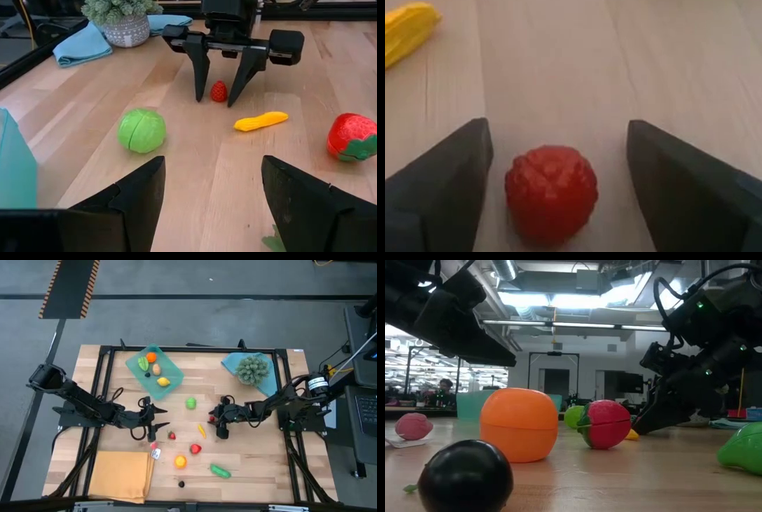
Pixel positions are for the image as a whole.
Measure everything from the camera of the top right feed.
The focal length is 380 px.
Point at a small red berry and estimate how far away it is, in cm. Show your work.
Position in the image: (552, 194)
Edge pixels: (537, 148), (568, 239)
Apparent span = √((568 - 537)² + (239 - 148)²) = 96 px
Physical span ≈ 2.3 cm
Depth = focal length × physical span / apparent span = 380 × 2.3 / 96 = 9.1 cm
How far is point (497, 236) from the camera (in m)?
0.097
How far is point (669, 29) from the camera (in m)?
0.131
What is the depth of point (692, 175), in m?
0.074
